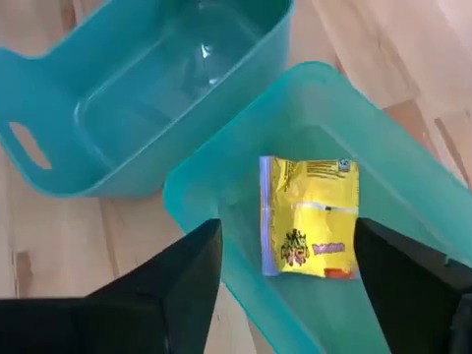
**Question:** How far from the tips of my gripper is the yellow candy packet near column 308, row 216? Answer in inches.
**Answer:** 4.0

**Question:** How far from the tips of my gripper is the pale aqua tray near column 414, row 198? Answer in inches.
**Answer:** 5.3

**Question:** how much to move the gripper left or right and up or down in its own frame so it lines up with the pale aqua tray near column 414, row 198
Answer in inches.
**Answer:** right: 3.5 / down: 1.2

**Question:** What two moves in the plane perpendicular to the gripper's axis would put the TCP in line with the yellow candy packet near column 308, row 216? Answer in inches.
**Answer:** right: 0.8 / down: 1.7

